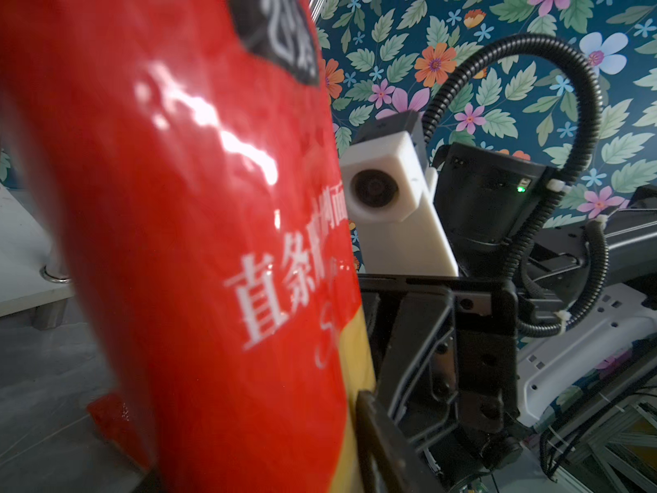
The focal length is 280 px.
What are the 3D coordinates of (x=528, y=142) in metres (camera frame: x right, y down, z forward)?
(0.415, -0.205, 0.650)

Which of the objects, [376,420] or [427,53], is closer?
[376,420]

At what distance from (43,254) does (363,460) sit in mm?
356

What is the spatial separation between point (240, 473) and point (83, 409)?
0.981 feet

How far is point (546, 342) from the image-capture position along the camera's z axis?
388mm

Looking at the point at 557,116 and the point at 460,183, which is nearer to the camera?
the point at 460,183

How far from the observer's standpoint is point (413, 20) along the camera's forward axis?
0.694 meters

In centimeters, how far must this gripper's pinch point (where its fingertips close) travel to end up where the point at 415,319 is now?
7.0

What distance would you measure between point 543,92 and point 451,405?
28.21 inches

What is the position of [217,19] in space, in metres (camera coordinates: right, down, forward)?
(-0.017, -0.033, 0.041)

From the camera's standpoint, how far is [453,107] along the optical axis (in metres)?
0.688

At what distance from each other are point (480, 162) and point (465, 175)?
1.1 centimetres

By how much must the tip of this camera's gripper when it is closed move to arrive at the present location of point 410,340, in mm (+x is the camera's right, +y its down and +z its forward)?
(49, -13, 34)

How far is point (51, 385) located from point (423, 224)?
0.342 meters

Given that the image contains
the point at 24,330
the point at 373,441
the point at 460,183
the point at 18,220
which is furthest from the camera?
the point at 18,220

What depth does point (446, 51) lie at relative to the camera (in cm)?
67.9

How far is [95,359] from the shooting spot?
0.863ft

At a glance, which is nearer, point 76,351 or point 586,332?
point 76,351

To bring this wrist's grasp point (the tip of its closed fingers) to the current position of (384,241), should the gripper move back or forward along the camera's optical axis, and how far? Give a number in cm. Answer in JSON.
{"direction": "forward", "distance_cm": 6.8}

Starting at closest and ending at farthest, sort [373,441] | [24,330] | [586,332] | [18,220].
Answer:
[373,441] → [24,330] → [18,220] → [586,332]

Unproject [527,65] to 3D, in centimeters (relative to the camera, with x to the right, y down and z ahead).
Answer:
(40.4, -34.9, 63.7)

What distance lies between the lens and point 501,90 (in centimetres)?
65.5

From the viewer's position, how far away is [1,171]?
374mm

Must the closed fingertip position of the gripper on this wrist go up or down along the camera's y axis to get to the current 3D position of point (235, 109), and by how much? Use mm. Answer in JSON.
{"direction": "up", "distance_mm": 73}

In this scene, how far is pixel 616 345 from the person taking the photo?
36.0 centimetres

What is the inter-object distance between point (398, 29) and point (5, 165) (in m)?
0.848

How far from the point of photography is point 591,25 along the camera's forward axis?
602mm
